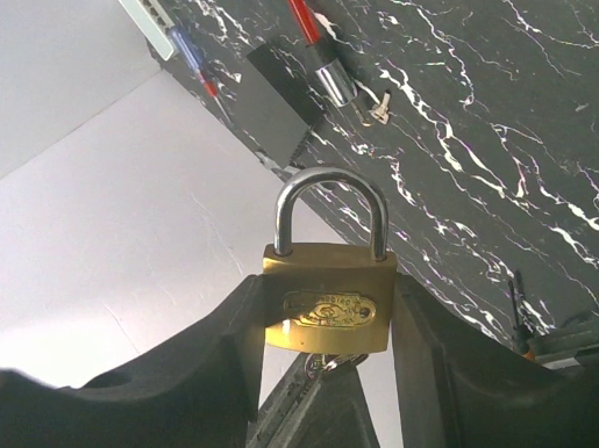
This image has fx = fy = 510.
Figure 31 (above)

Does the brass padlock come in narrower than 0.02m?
No
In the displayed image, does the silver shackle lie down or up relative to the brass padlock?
Up
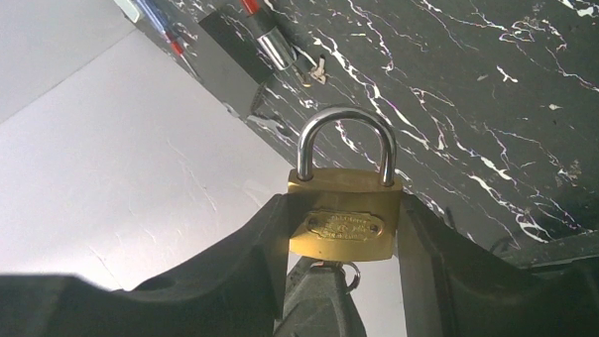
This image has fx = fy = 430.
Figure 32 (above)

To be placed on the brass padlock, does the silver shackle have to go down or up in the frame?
Down
